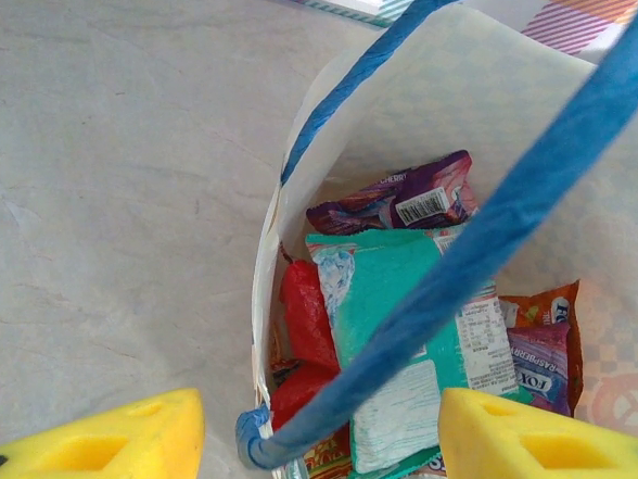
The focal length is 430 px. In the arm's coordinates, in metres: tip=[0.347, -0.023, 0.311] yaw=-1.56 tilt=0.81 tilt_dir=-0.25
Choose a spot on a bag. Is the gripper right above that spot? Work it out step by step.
Bag: pixel (468, 85)
Spot straight below the gripper: (230, 397)
Gap right in the image ≈ 0.091 m
Gap up in the image ≈ 0.146 m
Image right, in the arm's axes = (cos(yaw), sin(yaw)) = (cos(-1.56), sin(-1.56)) = (0.011, -1.000)
Image up, in the arm's axes = (-sin(yaw), cos(yaw)) = (1.000, 0.011)
Move = gap right × image right + gap up × image up = 0.091 × (0.011, -1.000) + 0.146 × (1.000, 0.011) = (0.147, -0.089) m
Goal = tip + move = (0.347, -0.023) + (0.147, -0.089) = (0.494, -0.112) m
Length of the move = √(0.147² + (-0.089)²) = 0.172 m
Lined up (within 0.02 m)? 0.172 ≥ 0.02, so no
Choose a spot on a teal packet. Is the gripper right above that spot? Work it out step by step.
Teal packet: pixel (369, 269)
Spot straight below the gripper: (230, 397)
Gap right in the image ≈ 0.064 m
Gap up in the image ≈ 0.070 m
Image right, in the arm's axes = (cos(yaw), sin(yaw)) = (cos(-1.56), sin(-1.56)) = (0.011, -1.000)
Image up, in the arm's axes = (-sin(yaw), cos(yaw)) = (1.000, 0.011)
Move = gap right × image right + gap up × image up = 0.064 × (0.011, -1.000) + 0.070 × (1.000, 0.011) = (0.071, -0.063) m
Goal = tip + move = (0.347, -0.023) + (0.071, -0.063) = (0.418, -0.086) m
Length of the move = √(0.071² + (-0.063)²) = 0.095 m
Lined up (within 0.02 m)? 0.095 ≥ 0.02, so no
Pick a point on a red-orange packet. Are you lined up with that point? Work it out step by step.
Red-orange packet: pixel (549, 307)
Spot straight below the gripper: (230, 397)
Gap right in the image ≈ 0.224 m
Gap up in the image ≈ 0.062 m
Image right, in the arm's axes = (cos(yaw), sin(yaw)) = (cos(-1.56), sin(-1.56)) = (0.011, -1.000)
Image up, in the arm's axes = (-sin(yaw), cos(yaw)) = (1.000, 0.011)
Move = gap right × image right + gap up × image up = 0.224 × (0.011, -1.000) + 0.062 × (1.000, 0.011) = (0.064, -0.223) m
Goal = tip + move = (0.347, -0.023) + (0.064, -0.223) = (0.411, -0.246) m
Length of the move = √(0.064² + (-0.223)²) = 0.232 m
Lined up (within 0.02 m)? 0.232 ≥ 0.02, so no
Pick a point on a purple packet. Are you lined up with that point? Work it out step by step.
Purple packet: pixel (424, 197)
Spot straight below the gripper: (230, 397)
Gap right in the image ≈ 0.116 m
Gap up in the image ≈ 0.132 m
Image right, in the arm's axes = (cos(yaw), sin(yaw)) = (cos(-1.56), sin(-1.56)) = (0.011, -1.000)
Image up, in the arm's axes = (-sin(yaw), cos(yaw)) = (1.000, 0.011)
Move = gap right × image right + gap up × image up = 0.116 × (0.011, -1.000) + 0.132 × (1.000, 0.011) = (0.133, -0.115) m
Goal = tip + move = (0.347, -0.023) + (0.133, -0.115) = (0.480, -0.138) m
Length of the move = √(0.133² + (-0.115)²) = 0.176 m
Lined up (within 0.02 m)? 0.176 ≥ 0.02, so no
